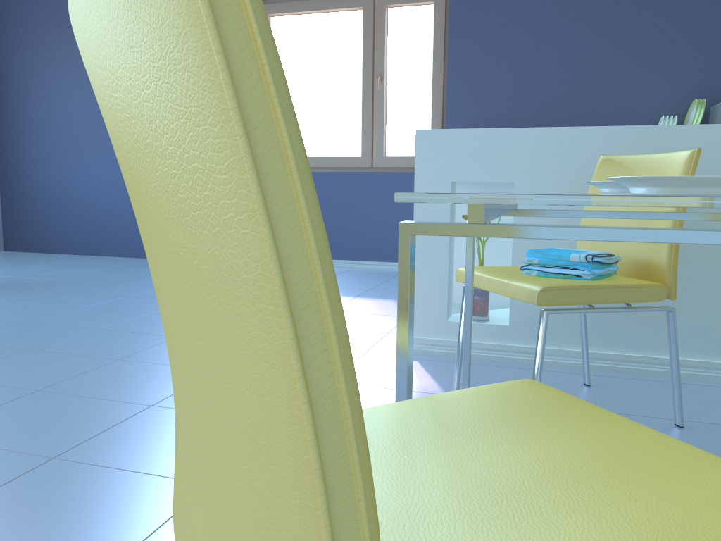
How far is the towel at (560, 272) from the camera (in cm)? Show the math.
Edges: (521, 272), (615, 273)
True size ~ 24.3 cm
Size in pixels = sqrt((615 - 521)**2 + (273 - 272)**2) = 94 px
Focal length ~ 620 px
Depth = focal length * true size / size in pixels = 620 * 24.3 / 94 = 160.3 cm
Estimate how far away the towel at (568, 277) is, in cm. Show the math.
Edges: (521, 273), (615, 274)
True size ~ 24.5 cm
Size in pixels = sqrt((615 - 521)**2 + (274 - 273)**2) = 94 px
Depth = focal length * true size / size in pixels = 620 * 24.5 / 94 = 161.6 cm
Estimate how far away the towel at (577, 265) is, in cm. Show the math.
Edges: (523, 262), (618, 268)
True size ~ 24.7 cm
Size in pixels = sqrt((618 - 523)**2 + (268 - 262)**2) = 95 px
Depth = focal length * true size / size in pixels = 620 * 24.7 / 95 = 161.2 cm
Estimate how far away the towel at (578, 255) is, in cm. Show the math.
Edges: (526, 252), (620, 258)
True size ~ 24.4 cm
Size in pixels = sqrt((620 - 526)**2 + (258 - 252)**2) = 94 px
Depth = focal length * true size / size in pixels = 620 * 24.4 / 94 = 160.9 cm
